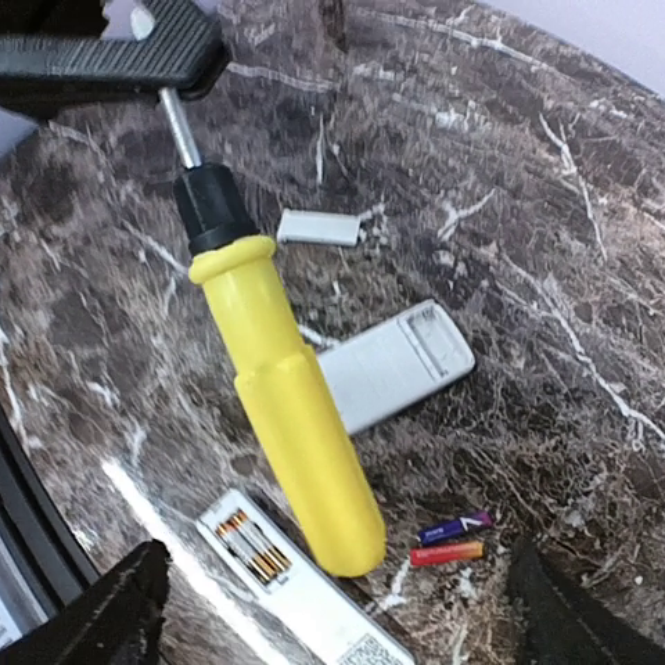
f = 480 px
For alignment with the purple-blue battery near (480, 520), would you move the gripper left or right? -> right
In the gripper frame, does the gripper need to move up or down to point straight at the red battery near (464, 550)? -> down
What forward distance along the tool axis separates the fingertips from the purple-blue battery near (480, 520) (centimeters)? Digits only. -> 12.1
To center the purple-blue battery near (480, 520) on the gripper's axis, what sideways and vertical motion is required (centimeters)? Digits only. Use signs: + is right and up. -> (8.4, -12.1)
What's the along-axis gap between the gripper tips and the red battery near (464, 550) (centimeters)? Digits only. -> 10.8
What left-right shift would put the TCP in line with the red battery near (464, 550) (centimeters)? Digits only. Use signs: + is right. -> 7.4
